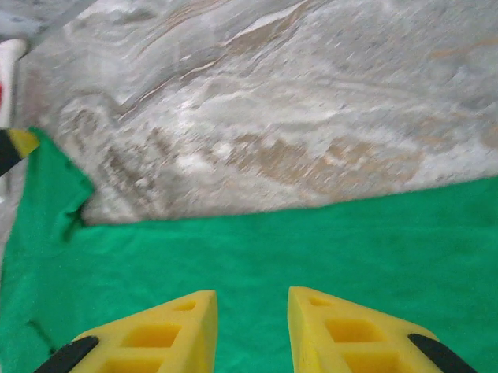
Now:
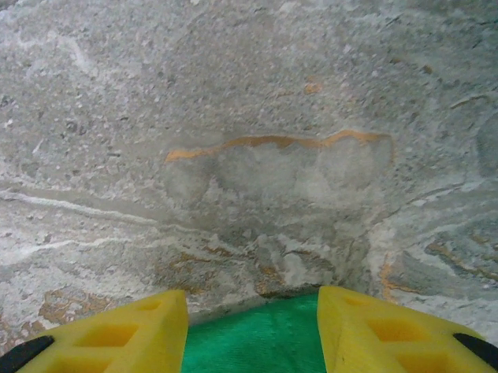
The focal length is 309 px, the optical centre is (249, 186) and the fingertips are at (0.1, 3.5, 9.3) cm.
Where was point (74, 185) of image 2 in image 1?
[367, 75]
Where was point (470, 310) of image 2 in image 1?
out of view
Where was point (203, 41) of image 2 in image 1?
out of view
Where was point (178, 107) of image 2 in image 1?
[445, 25]
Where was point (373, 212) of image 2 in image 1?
out of view
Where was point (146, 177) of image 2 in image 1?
[414, 68]
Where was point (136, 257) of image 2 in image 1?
[396, 118]
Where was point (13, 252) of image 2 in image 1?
[320, 115]
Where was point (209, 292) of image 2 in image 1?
[442, 143]
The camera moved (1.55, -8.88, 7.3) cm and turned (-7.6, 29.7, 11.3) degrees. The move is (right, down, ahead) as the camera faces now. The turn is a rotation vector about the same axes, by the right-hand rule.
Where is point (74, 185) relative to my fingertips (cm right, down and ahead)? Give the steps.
Same point in image 1: (367, 75)
Lens distortion: small
Without the rotation = (367, 75) rotated by (7.6, -29.7, -11.3) degrees = (175, 25)
Shift in y = 25 − 185 = -160 px
Pixels from centre = 25 − 186 = -161 px
Depth = (focal length × move down − pixels from centre × move ahead) / shift = (309 × (-8.88) − (-161) × 7.3) / (-160) = (-2743.92 − (-1175.3)) / (-160) = -1568.62 / (-160) = 9.8 cm
Right of the camera = (x − centre x) × depth / focal length = (74 − 249) × 9.8 / 309 = -5.6 cm
Down from the camera = (y − centre y) × depth / focal length = (185 − 186) × 9.8 / 309 = 0.0 cm
From the fingertips = (right, down, depth) − fingertips = (-5.6, 0.0, 9.8) − (0.1, 3.5, 9.3) = (-5.7, -3.5, 0.5) cm
Would the fingertips close on that exact spot? no
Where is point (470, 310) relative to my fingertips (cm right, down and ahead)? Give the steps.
Same point in image 1: out of view, so can't triangulate
Estimated depth ≈ 9.6 cm
Right of the camera = (x − centre x) × depth / focal length = (470 − 249) × 9.6 / 309 = 6.9 cm
Down from the camera = (y − centre y) × depth / focal length = (310 − 186) × 9.6 / 309 = 3.9 cm
From the fingertips = (right, down, depth) − fingertips = (6.9, 3.9, 9.6) − (0.1, 3.5, 9.3) = (6.8, 0.4, 0.3) cm
Would the fingertips close on that exact spot? no
